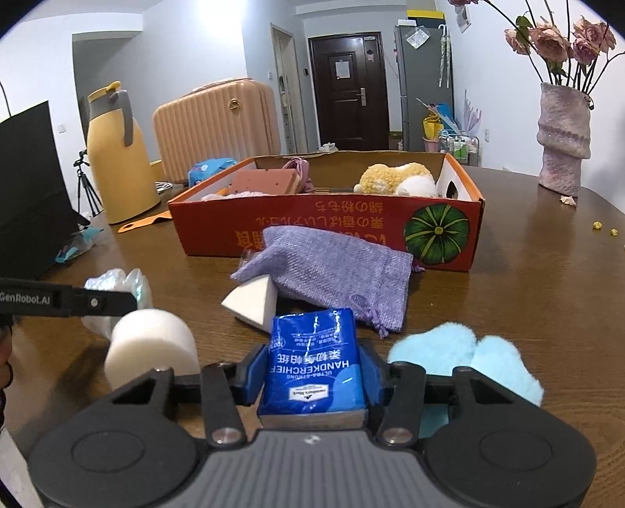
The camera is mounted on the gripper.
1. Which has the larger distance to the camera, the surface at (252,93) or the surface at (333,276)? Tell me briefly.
The surface at (252,93) is the farther one.
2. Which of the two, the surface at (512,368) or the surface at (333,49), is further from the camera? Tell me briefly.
That would be the surface at (333,49).
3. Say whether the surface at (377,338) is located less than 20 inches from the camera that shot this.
Yes.
